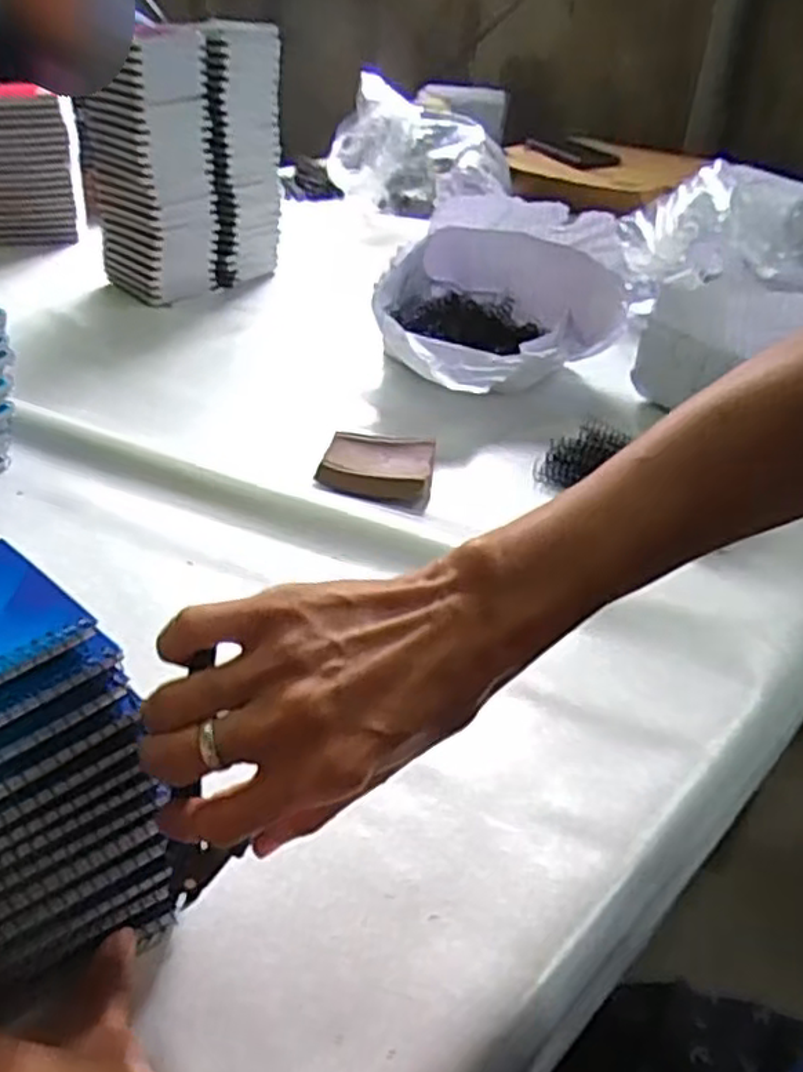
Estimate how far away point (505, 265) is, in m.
0.752
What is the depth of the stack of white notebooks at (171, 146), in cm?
104.9
